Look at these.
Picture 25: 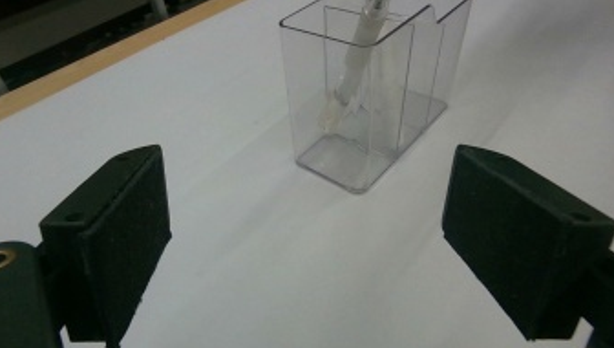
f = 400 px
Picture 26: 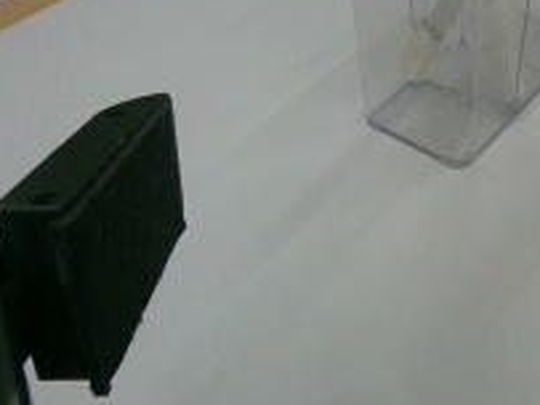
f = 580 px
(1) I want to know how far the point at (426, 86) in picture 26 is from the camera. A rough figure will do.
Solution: Roughly 9 inches
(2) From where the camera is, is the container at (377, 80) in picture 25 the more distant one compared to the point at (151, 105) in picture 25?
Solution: No
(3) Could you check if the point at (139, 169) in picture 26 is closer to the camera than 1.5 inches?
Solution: No
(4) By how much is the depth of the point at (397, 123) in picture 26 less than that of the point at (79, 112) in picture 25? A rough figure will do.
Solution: 4 inches
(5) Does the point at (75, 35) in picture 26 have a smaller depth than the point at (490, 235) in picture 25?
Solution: No
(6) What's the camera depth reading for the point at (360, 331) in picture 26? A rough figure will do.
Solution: Roughly 8 inches
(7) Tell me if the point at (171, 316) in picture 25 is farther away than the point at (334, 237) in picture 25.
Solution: No
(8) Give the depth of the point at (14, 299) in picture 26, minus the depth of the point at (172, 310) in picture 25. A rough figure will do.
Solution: -5 inches
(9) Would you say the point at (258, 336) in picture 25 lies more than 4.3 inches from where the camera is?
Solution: Yes
